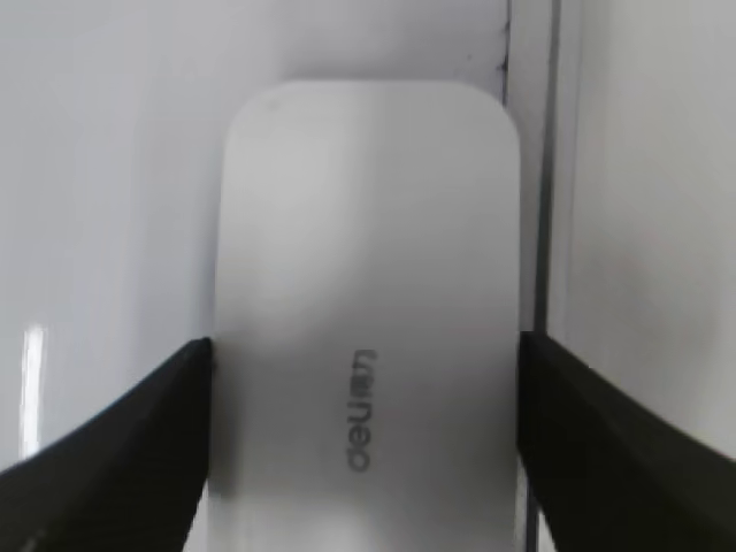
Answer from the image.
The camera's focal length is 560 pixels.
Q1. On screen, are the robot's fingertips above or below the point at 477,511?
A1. The robot's fingertips appear above the point at 477,511 in the image.

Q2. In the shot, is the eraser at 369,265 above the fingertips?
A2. Yes.

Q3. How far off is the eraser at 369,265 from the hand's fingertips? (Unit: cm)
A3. My estimate: 2.6 cm.

